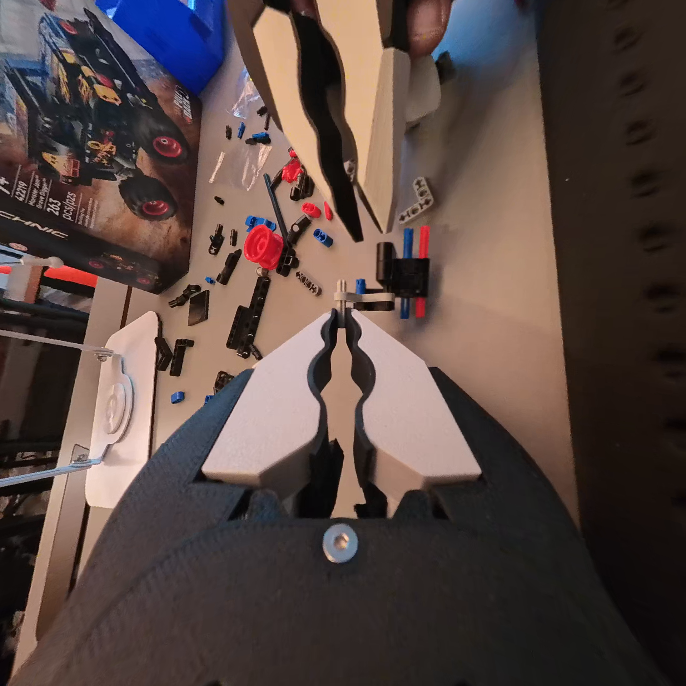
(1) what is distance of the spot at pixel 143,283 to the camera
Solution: Approx. 0.337 metres.
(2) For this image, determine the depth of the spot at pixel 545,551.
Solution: Approx. 0.052 metres.
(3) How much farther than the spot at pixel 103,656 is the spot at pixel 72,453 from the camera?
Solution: Approx. 0.403 metres.
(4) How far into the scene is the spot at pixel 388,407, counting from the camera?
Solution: Approx. 0.080 metres.
